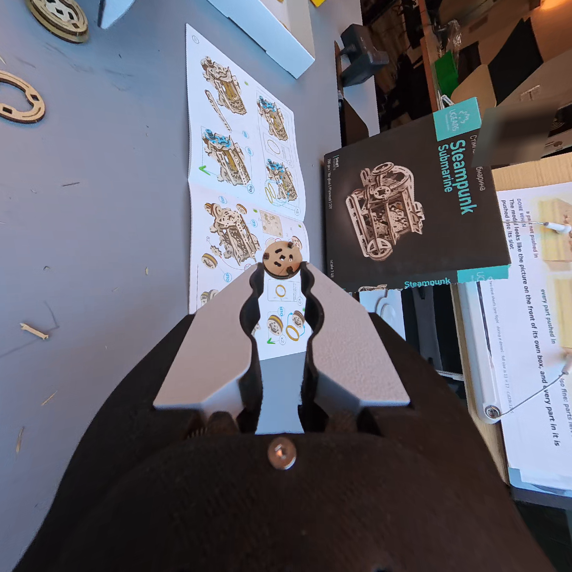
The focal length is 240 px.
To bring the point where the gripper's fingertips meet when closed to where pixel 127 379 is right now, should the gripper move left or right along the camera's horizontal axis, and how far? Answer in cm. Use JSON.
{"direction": "left", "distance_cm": 4.4}

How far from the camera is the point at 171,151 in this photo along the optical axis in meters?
0.19

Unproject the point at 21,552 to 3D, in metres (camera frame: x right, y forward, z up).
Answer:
(-0.120, 0.109, -0.121)

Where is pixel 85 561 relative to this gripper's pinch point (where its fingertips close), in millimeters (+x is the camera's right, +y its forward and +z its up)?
(-30, -115, -56)

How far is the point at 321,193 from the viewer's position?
0.34 meters

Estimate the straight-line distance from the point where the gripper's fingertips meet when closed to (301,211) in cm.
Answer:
15.8

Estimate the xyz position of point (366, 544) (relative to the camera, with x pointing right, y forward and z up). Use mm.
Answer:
(13, 39, -42)

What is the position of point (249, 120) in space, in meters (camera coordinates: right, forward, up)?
(-0.039, 0.255, 0.176)

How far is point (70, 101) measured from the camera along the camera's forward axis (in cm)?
14.8

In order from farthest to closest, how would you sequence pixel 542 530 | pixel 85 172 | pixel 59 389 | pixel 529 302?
pixel 542 530 → pixel 529 302 → pixel 85 172 → pixel 59 389

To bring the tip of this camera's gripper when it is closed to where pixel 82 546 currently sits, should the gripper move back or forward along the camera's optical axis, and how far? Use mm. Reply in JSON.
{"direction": "back", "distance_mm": 114}

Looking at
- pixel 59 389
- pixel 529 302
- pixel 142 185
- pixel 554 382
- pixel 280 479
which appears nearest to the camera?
pixel 280 479

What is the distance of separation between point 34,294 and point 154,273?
0.06 metres

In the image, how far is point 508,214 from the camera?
0.27 metres

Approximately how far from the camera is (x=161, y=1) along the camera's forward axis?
0.20 meters

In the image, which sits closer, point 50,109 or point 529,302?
point 50,109

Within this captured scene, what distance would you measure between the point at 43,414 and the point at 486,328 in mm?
360

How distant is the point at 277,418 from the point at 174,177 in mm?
226

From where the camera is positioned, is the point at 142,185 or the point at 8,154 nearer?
the point at 8,154

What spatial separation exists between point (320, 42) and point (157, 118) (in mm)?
393

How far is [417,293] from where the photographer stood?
44.84 inches

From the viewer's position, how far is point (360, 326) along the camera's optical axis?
8.8cm

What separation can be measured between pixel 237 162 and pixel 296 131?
138mm

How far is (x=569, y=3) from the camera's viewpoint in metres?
4.04

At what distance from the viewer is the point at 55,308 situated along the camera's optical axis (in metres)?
0.13

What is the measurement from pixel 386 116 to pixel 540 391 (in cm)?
253.8
